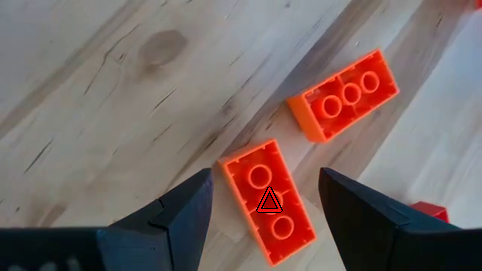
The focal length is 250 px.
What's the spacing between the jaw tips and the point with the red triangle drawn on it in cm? 3.3 cm
